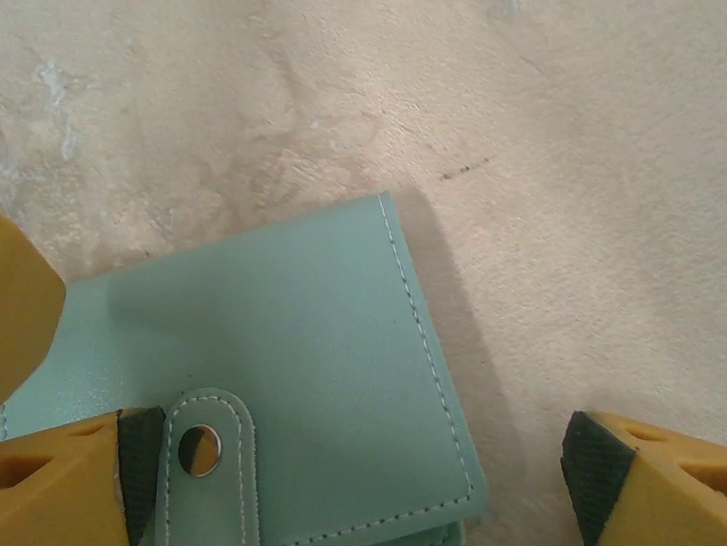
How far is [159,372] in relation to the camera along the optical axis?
3.87 inches

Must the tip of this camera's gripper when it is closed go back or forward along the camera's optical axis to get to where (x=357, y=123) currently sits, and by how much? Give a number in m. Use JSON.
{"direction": "forward", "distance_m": 0.030}

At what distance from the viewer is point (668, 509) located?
6.4cm

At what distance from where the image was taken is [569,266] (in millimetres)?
106

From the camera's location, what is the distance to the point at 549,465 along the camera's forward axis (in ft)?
0.317

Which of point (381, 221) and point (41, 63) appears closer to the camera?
point (381, 221)

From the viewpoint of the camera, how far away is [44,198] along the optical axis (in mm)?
135

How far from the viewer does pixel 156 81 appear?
139mm

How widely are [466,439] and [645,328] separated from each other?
0.050m

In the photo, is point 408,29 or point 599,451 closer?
point 599,451

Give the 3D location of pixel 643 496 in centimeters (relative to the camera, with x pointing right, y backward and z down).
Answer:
(4.4, -7.0, 3.6)

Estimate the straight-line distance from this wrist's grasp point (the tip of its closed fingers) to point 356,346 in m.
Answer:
0.020

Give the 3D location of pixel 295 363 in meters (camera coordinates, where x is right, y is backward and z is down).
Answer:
(-0.015, -0.095, 0.020)

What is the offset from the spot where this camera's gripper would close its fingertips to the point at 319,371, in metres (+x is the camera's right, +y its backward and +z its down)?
(-0.011, 0.000, -0.015)

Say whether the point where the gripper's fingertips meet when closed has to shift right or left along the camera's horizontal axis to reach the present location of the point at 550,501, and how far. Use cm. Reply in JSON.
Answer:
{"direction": "right", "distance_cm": 3.9}

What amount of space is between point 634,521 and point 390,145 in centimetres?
9.7

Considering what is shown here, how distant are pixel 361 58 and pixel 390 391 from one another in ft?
0.310

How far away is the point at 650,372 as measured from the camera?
9.8 centimetres

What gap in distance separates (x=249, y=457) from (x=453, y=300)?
5.8cm

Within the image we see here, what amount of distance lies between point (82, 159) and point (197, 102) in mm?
40

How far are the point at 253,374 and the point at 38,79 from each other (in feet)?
0.432

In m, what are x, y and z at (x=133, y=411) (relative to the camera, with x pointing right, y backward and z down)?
(-0.046, -0.087, 0.028)

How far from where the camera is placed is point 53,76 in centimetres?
14.6

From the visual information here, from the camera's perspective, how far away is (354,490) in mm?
86
